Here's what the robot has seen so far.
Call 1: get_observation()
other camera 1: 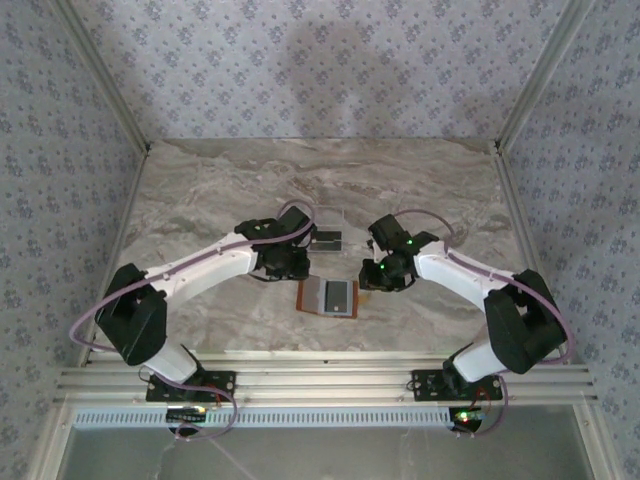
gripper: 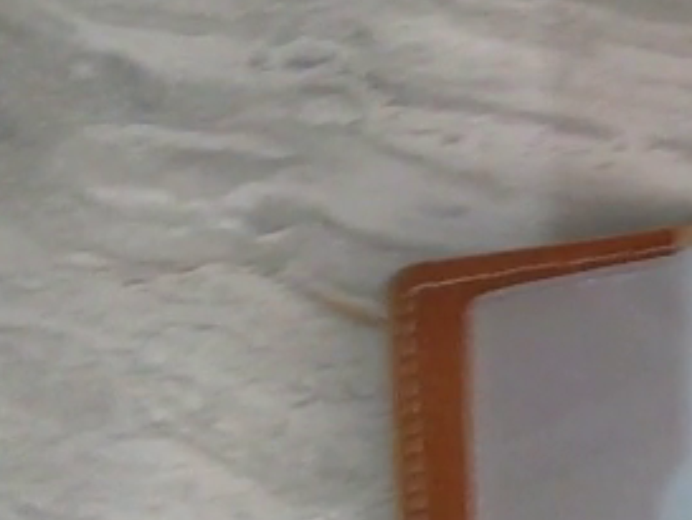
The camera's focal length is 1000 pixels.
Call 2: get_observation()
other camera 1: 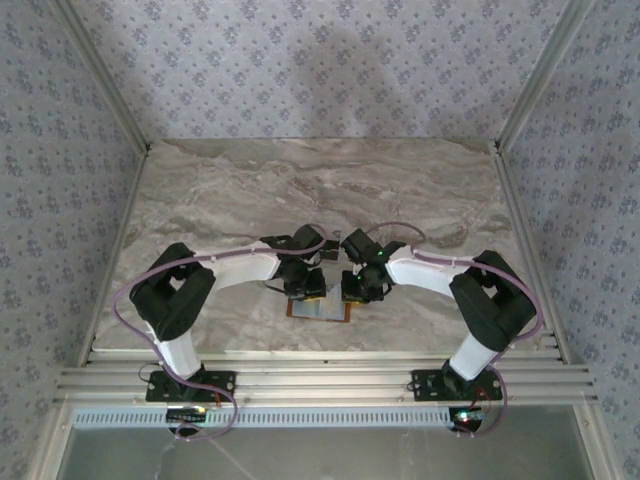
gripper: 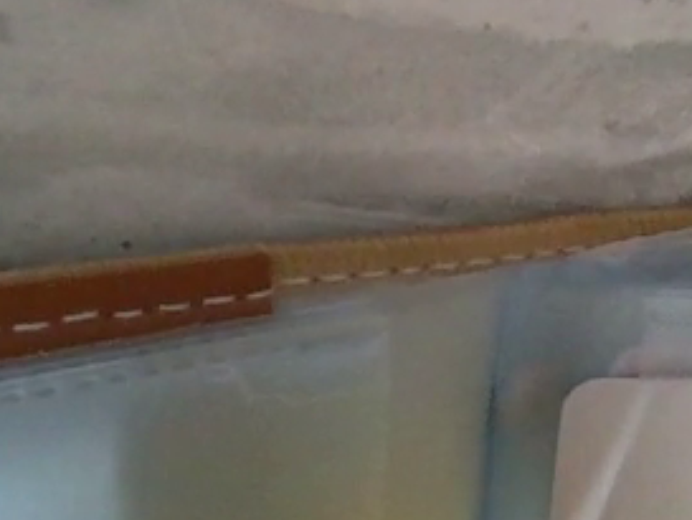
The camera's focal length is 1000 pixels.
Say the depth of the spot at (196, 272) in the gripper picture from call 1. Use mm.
Approximately 173 millimeters.
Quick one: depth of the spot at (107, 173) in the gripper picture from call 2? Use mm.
72 millimeters, roughly.
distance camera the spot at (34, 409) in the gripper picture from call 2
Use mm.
The spot at (34, 409) in the gripper picture from call 2 sits about 68 millimeters away.
